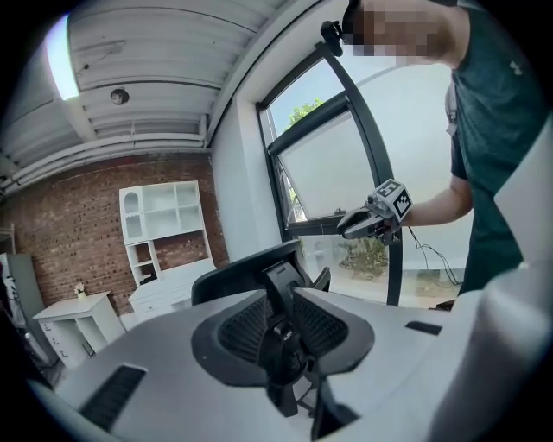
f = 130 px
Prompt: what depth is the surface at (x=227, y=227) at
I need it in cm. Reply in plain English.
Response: The surface at (x=227, y=227) sits 174.3 cm from the camera.

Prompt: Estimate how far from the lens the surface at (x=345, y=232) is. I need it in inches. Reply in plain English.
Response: The distance between the lens and the surface at (x=345, y=232) is 11.3 in.

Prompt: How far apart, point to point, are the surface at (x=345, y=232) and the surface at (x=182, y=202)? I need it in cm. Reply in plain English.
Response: A straight line from the surface at (x=345, y=232) to the surface at (x=182, y=202) would be 195.5 cm long.

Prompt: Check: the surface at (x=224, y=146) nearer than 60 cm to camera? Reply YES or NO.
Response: NO

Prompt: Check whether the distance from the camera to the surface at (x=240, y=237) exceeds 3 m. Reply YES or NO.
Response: NO

